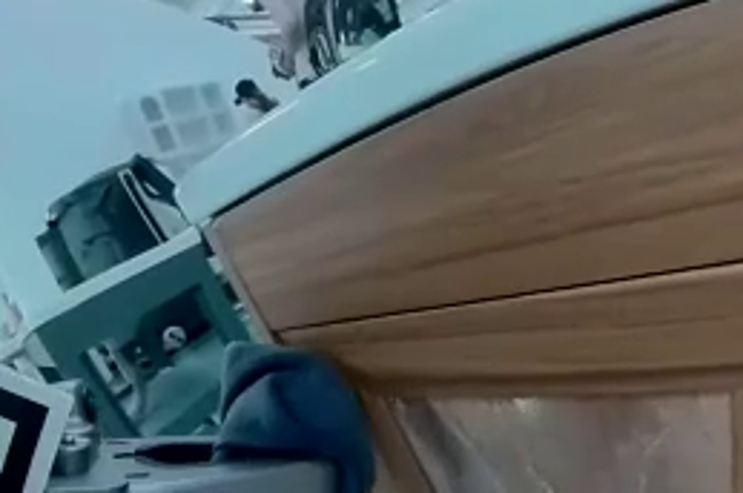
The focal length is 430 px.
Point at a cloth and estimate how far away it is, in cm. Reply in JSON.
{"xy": [291, 408], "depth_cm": 20.0}
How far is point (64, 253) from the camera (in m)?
2.042
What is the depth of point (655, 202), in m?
0.115
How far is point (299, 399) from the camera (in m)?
0.204
